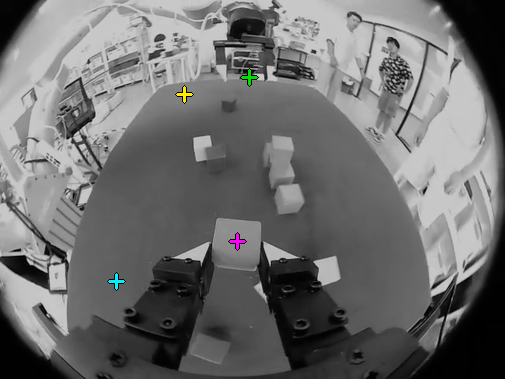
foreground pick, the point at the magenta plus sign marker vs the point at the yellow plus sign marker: the point at the magenta plus sign marker
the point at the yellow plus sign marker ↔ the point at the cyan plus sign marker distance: 54 centimetres
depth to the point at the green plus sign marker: 261 centimetres
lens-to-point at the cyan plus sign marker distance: 14 centimetres
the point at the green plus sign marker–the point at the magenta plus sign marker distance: 322 centimetres
